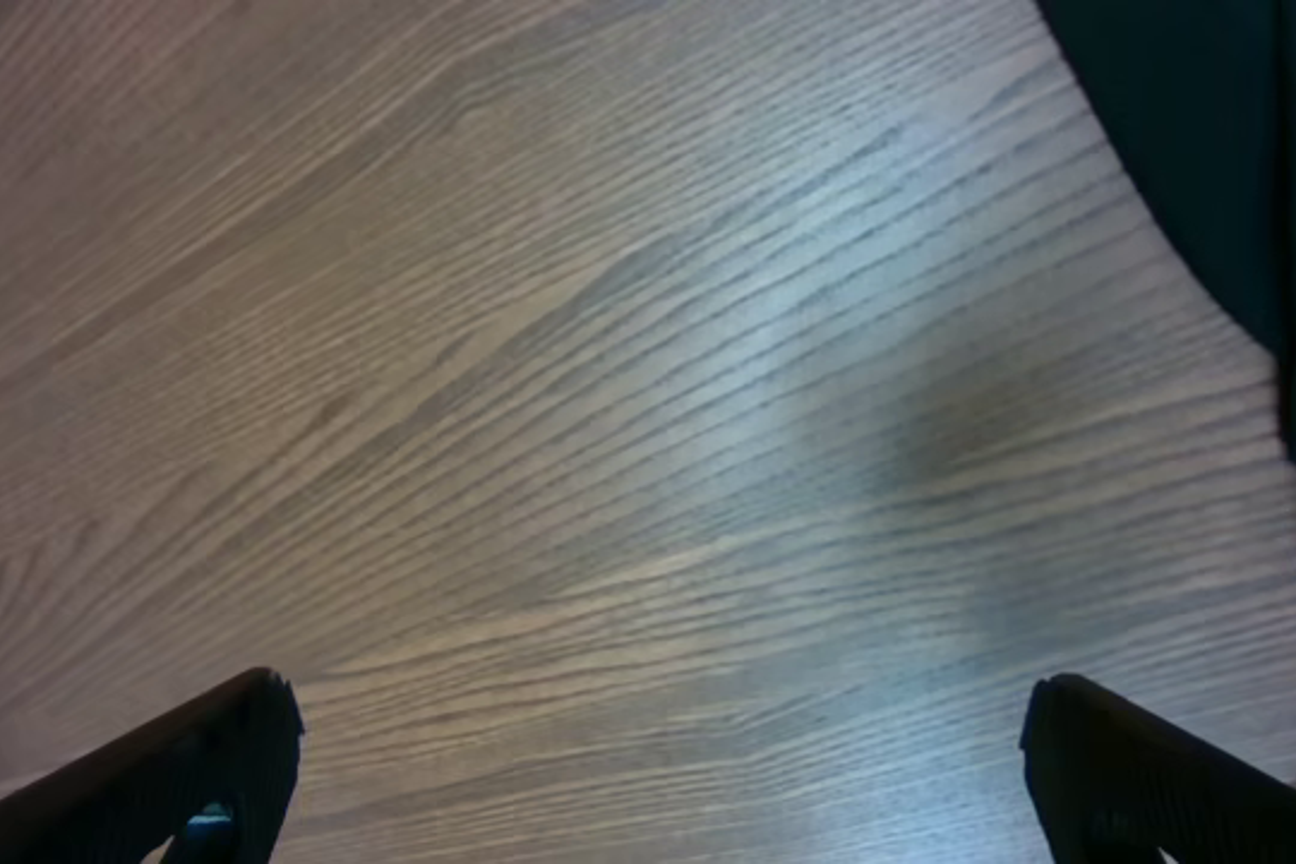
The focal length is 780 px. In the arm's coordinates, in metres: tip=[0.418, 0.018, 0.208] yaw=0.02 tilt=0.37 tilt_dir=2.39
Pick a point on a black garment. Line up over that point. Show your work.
Black garment: pixel (1261, 97)
Where the gripper would land: (816, 428)
Gap right in the image ≈ 0.131 m
Gap up in the image ≈ 0.110 m
Image right, in the arm's axes = (cos(yaw), sin(yaw)) = (cos(0.02), sin(0.02)) = (1.000, 0.020)
Image up, in the arm's axes = (-sin(yaw), cos(yaw)) = (-0.020, 1.000)
Move = gap right × image right + gap up × image up = 0.131 × (1.000, 0.020) + 0.110 × (-0.020, 1.000) = (0.129, 0.113) m
New position = tip + move = (0.418, 0.018) + (0.129, 0.113) = (0.547, 0.131) m
Distance to move = √(0.129² + 0.113²) = 0.171 m
Lined up to begin with (within 0.02 m)? 0.171 ≥ 0.02, so no
